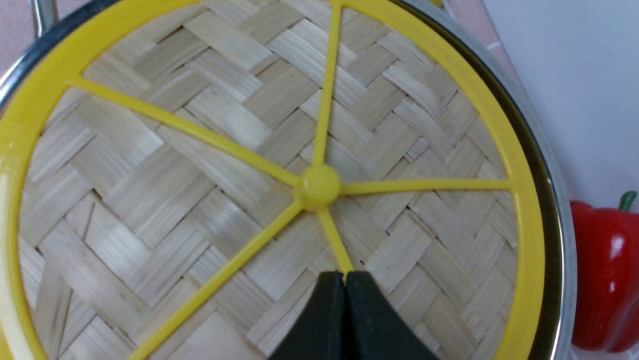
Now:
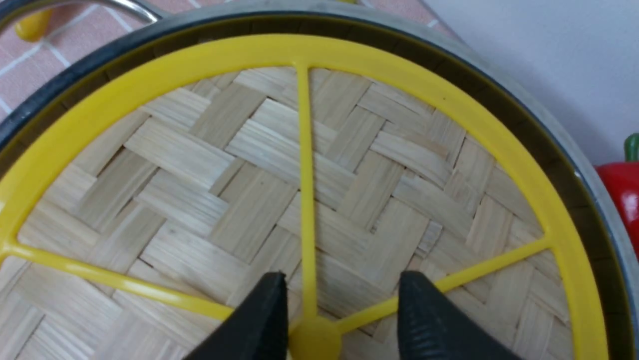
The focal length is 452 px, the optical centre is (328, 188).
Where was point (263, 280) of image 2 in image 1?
on the gripper
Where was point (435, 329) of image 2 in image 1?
on the gripper
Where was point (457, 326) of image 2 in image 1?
on the gripper
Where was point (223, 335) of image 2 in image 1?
on the gripper
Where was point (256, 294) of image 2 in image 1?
on the gripper
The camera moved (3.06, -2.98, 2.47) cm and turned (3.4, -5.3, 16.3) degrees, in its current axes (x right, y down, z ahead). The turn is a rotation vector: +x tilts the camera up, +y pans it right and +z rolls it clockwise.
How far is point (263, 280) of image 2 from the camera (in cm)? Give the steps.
Same point in image 1: it moves with the camera, so can't triangulate
Depth by eye ≈ 10.8 cm
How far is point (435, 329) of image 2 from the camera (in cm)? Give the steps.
Same point in image 1: it moves with the camera, so can't triangulate
Depth by eye ≈ 8.9 cm
